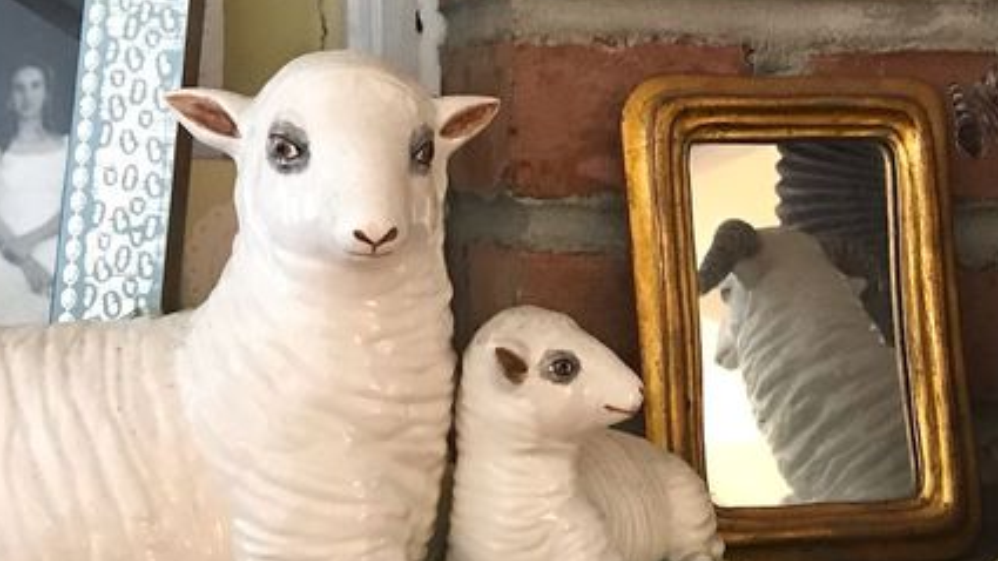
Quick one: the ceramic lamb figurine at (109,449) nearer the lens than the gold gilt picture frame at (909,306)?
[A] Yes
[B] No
[A]
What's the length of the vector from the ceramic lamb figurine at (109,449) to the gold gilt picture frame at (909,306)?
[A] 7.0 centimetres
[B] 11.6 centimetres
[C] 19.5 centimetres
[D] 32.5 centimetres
[D]
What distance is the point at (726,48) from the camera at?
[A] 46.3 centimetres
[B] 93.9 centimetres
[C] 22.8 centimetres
[B]
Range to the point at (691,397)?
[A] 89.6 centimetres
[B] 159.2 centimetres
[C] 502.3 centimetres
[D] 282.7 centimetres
[A]
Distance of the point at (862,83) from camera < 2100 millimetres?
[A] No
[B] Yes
[B]
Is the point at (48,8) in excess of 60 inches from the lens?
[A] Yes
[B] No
[B]
